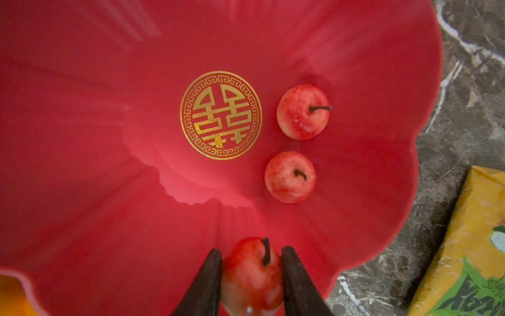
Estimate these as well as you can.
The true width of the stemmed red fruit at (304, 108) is 3 cm.
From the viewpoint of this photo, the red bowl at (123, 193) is 11 cm away.
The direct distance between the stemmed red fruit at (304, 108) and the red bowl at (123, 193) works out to 12 cm.
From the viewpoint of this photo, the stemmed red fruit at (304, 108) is 11 cm away.
